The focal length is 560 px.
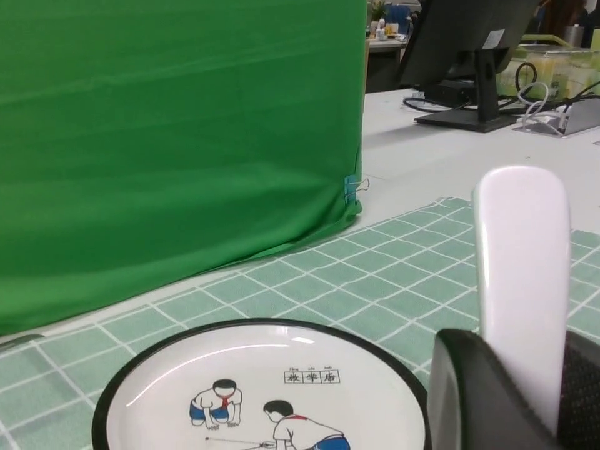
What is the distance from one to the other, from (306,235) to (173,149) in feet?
0.644

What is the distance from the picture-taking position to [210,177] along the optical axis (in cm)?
51.4

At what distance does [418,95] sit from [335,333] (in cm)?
140.8

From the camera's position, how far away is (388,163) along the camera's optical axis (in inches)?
37.20

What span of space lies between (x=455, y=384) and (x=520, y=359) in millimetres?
17

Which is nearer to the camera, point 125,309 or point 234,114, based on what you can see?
point 125,309

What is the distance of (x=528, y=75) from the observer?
4.995ft

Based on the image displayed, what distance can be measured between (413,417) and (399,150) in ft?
2.508

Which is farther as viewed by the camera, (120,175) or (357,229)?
(357,229)

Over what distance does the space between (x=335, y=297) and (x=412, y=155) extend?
574 millimetres

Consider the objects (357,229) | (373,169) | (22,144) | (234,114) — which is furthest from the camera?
(373,169)

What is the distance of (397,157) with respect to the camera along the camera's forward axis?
99.5 centimetres

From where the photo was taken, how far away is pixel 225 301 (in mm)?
476

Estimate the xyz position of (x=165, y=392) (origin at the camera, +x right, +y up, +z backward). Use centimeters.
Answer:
(-8.2, -10.3, -34.4)

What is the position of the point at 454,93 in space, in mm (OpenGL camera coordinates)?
(414, 352, -1531)

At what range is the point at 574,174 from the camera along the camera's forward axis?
0.930 m

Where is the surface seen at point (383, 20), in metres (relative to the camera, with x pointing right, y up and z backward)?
(0.762, 1.876, -5.233)

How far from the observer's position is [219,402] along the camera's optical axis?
343 millimetres

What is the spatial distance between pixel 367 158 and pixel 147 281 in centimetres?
57.9

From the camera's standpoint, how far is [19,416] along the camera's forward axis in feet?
1.081

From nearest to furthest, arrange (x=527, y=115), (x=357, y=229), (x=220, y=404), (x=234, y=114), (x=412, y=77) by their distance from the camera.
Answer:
(x=220, y=404), (x=234, y=114), (x=357, y=229), (x=412, y=77), (x=527, y=115)

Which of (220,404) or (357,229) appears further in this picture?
(357,229)

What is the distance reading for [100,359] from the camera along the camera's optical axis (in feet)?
1.268
